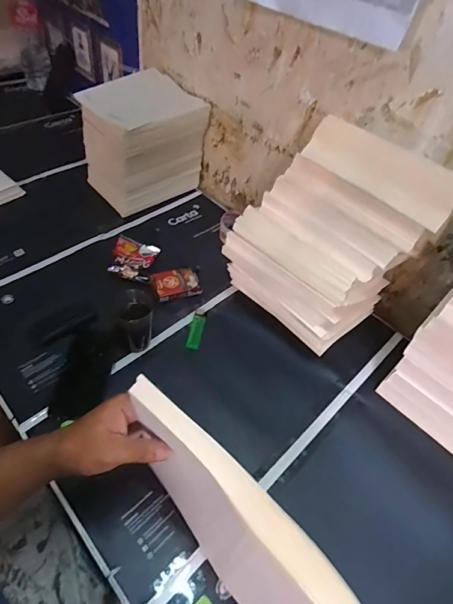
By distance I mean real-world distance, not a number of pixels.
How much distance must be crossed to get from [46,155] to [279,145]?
2.567 feet

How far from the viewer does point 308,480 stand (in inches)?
21.58

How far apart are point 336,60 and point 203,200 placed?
44.8 centimetres

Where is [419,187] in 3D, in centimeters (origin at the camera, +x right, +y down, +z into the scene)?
(24.9, -14.9, 48.8)

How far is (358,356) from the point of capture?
73.2 centimetres

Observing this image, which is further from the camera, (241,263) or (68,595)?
(241,263)

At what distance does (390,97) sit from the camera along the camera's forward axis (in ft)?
1.832

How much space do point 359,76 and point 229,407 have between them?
55.6cm

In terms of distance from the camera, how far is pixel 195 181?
3.107 ft

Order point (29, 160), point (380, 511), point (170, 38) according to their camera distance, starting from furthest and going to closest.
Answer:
point (29, 160) → point (170, 38) → point (380, 511)

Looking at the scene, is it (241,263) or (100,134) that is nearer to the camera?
(241,263)

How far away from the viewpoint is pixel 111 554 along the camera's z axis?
468 millimetres

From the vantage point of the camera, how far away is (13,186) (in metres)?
0.854

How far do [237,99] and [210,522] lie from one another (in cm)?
75.2

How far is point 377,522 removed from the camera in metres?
0.526

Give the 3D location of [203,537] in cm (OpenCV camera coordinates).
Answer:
(-2.9, 29.4, 49.1)

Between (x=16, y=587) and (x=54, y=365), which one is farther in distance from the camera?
(x=54, y=365)

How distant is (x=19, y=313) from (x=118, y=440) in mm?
417

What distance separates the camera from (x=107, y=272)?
73.3 centimetres

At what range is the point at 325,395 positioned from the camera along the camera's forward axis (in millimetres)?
630

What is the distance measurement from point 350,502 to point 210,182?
74.1cm

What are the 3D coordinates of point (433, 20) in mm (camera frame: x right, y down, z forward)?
(267, -364, 480)

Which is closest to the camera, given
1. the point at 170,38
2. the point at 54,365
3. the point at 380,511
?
the point at 380,511
